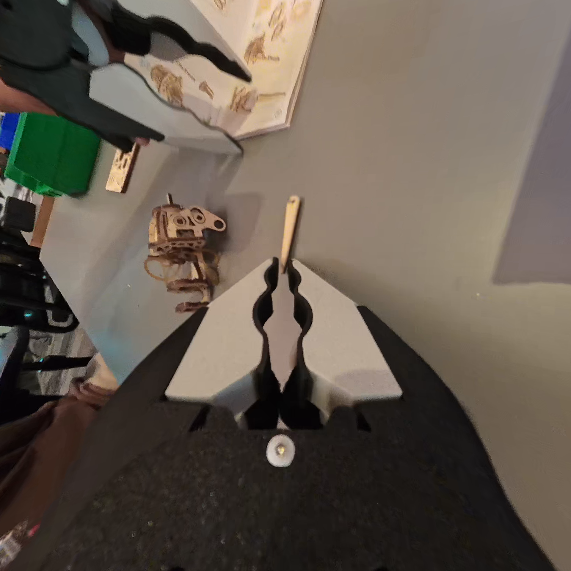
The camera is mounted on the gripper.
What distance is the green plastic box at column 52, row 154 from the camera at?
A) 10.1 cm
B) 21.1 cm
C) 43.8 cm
C) 43.8 cm

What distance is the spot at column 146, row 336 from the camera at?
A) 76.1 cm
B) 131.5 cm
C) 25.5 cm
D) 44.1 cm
C) 25.5 cm

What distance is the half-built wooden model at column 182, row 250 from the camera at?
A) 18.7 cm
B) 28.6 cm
A) 18.7 cm

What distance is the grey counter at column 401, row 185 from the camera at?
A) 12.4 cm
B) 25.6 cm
A) 12.4 cm

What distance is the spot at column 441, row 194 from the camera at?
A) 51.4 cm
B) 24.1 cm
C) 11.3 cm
C) 11.3 cm

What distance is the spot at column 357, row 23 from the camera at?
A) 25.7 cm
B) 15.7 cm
B) 15.7 cm

